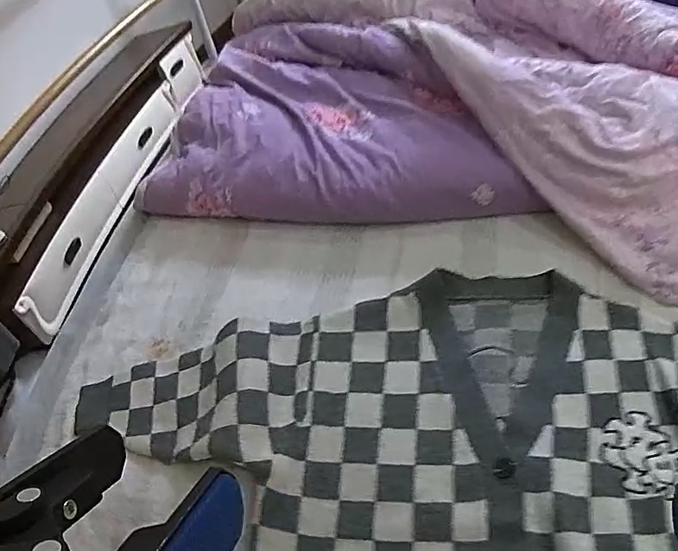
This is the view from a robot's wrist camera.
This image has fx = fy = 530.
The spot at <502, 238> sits 805mm from the camera.
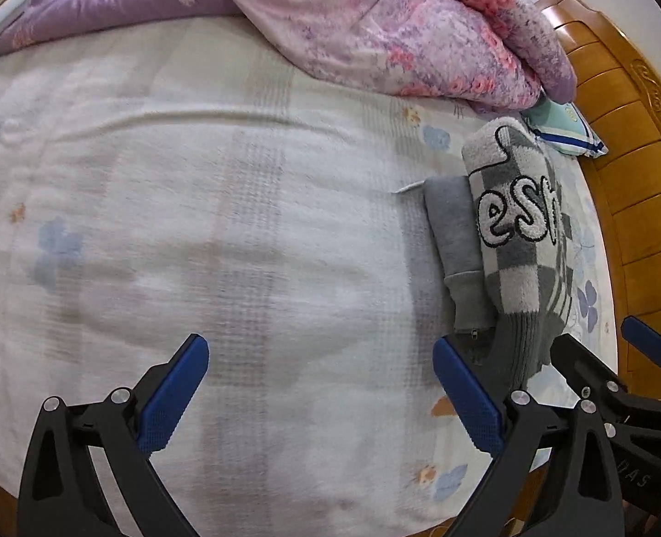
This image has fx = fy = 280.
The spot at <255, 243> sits 289mm from the camera.
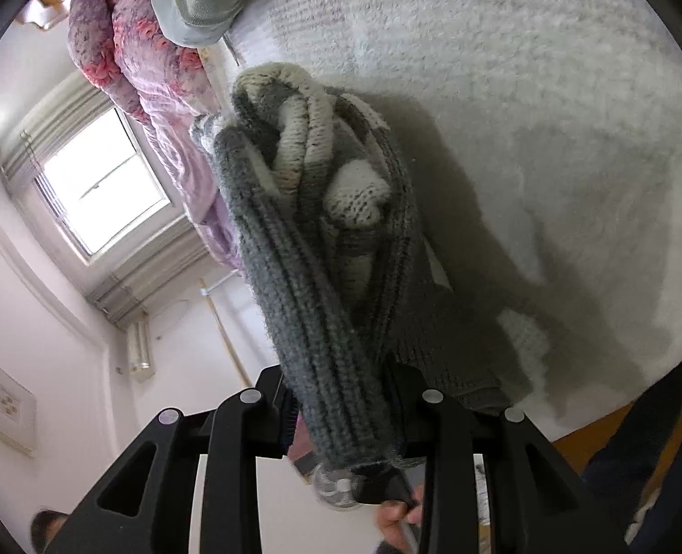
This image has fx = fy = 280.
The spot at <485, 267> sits 139mm from the camera.
